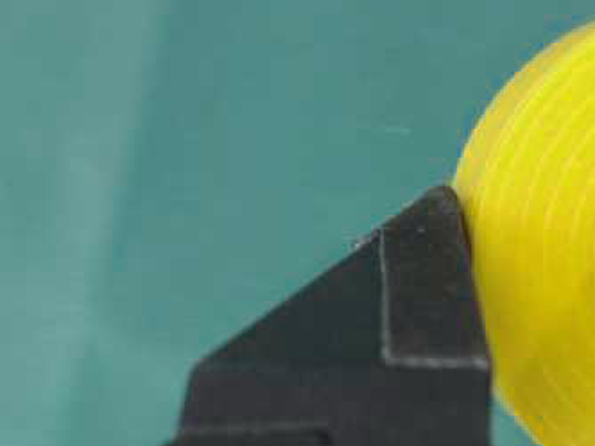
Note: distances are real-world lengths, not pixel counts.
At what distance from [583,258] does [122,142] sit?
0.309 ft

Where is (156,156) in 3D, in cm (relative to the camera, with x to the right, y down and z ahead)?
(-2.6, -1.2, 21.4)

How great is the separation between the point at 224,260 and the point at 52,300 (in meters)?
0.032

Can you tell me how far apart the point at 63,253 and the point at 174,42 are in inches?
1.73

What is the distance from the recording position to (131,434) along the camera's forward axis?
21.2 cm

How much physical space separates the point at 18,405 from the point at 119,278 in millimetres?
28

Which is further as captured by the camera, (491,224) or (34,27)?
(34,27)

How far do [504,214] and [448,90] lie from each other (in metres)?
0.077

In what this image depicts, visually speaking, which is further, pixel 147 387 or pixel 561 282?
pixel 147 387

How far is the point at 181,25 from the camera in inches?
8.50

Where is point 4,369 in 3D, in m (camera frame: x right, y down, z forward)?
(-0.052, 0.026, 0.208)

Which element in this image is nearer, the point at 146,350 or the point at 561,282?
the point at 561,282

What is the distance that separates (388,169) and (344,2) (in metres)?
0.033

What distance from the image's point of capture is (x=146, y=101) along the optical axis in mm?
214

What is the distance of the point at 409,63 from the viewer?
22.3cm

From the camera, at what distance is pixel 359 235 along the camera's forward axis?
22.1cm

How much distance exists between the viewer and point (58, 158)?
211 millimetres

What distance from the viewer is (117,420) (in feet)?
0.693

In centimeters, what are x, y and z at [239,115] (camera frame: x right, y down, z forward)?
(-1.1, -2.0, 21.7)

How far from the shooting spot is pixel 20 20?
0.691 ft

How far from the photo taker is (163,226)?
21.4cm
